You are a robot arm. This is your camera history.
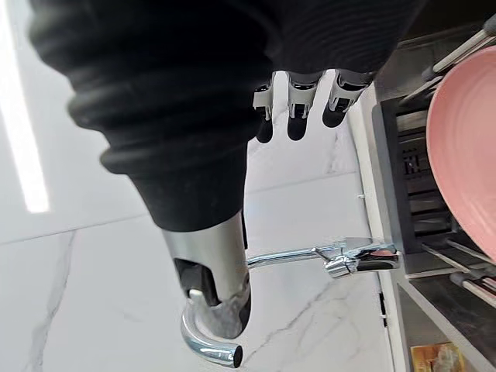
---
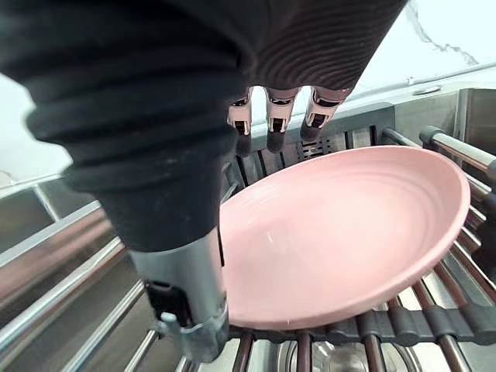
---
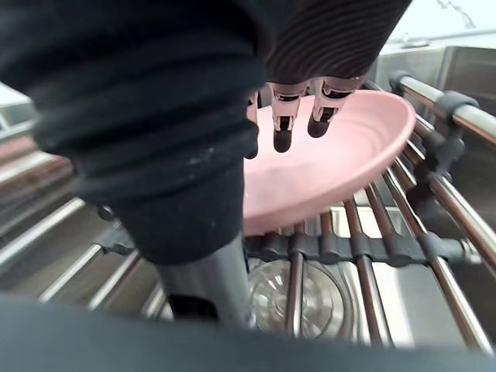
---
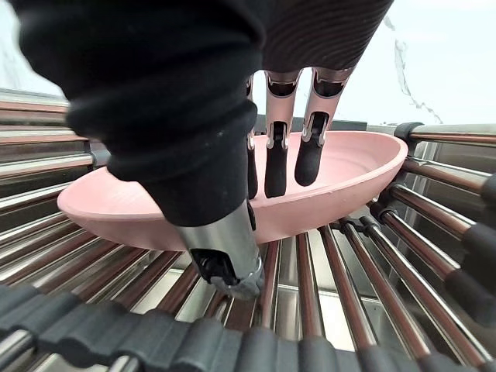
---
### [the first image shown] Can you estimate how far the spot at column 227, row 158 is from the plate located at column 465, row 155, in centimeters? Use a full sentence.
A straight line from the plate located at column 465, row 155 to the spot at column 227, row 158 would be 28.0 cm long.

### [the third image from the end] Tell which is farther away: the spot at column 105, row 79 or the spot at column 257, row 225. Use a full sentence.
Of the spot at column 105, row 79 and the spot at column 257, row 225, the more remote from the camera is the spot at column 257, row 225.

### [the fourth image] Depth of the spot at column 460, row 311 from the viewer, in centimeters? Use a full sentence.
Seen from the camera, the spot at column 460, row 311 lies at a depth of 8.7 cm.

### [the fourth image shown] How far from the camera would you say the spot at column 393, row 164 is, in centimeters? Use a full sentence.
The camera's distance to the spot at column 393, row 164 comes out to 10.6 cm.

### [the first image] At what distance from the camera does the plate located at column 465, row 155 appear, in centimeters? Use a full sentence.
Along the camera's viewing axis, the plate located at column 465, row 155 is 23.0 cm out.

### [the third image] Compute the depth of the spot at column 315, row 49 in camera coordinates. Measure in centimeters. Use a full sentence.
Seen from the camera, the spot at column 315, row 49 lies at a depth of 7.5 cm.

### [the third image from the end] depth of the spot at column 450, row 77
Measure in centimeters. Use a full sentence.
The camera's distance to the spot at column 450, row 77 comes out to 38.7 cm.

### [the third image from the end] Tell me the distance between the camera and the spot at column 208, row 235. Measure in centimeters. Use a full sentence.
The spot at column 208, row 235 sits 6.2 cm from the camera.

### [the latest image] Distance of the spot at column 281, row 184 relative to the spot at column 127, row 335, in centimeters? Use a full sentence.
The spot at column 127, row 335 and the spot at column 281, row 184 are 12.6 cm apart.

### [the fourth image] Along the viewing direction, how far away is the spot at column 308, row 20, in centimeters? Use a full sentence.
The spot at column 308, row 20 sits 6.1 cm from the camera.

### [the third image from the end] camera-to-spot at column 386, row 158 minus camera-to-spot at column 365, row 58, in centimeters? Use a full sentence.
The camera's distance to the spot at column 386, row 158 is greater than its distance to the spot at column 365, row 58 by 11.7 cm.

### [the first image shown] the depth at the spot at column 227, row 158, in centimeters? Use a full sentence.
By my estimate, the spot at column 227, row 158 is 6.8 cm from the camera.

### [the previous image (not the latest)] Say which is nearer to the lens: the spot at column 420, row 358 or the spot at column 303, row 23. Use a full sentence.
When the spot at column 420, row 358 and the spot at column 303, row 23 are compared by distance to the camera, the closer is the spot at column 420, row 358.

